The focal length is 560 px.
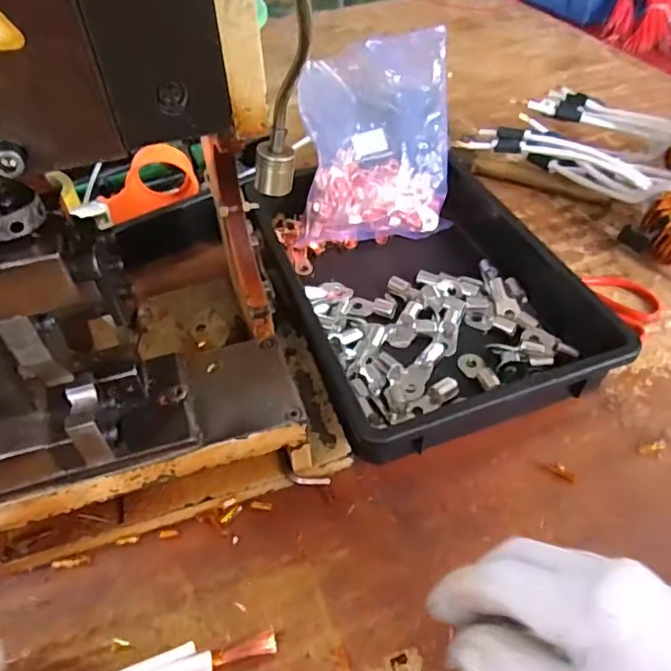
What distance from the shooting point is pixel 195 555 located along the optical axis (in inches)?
16.20

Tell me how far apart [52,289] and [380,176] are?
42.1 cm

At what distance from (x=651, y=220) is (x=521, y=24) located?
708 mm

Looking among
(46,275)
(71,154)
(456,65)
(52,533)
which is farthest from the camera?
(456,65)

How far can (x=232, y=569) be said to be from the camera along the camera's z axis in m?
0.40

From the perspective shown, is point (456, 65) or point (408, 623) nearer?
point (408, 623)

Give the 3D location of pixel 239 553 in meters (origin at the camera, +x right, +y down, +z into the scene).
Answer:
(-0.071, 0.160, 0.411)

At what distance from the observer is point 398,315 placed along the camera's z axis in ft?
1.82

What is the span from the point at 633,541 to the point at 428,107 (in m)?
0.46

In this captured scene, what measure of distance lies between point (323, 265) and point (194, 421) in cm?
29.2

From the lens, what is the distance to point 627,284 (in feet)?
1.89

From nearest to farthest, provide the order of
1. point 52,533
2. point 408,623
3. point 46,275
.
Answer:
1. point 46,275
2. point 408,623
3. point 52,533

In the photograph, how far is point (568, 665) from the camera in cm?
23.9

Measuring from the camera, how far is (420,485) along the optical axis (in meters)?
0.44

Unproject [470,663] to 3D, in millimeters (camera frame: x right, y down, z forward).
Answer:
(64, 156, 265)

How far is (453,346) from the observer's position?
530 mm

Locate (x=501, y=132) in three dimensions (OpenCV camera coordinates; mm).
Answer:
(201, -245, 674)

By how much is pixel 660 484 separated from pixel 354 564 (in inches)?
9.75

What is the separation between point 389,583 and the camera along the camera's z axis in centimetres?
38.8

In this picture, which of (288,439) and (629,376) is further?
(629,376)

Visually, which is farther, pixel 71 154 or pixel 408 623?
pixel 408 623

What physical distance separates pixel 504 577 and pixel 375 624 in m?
0.14

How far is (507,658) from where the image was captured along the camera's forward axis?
0.26 m
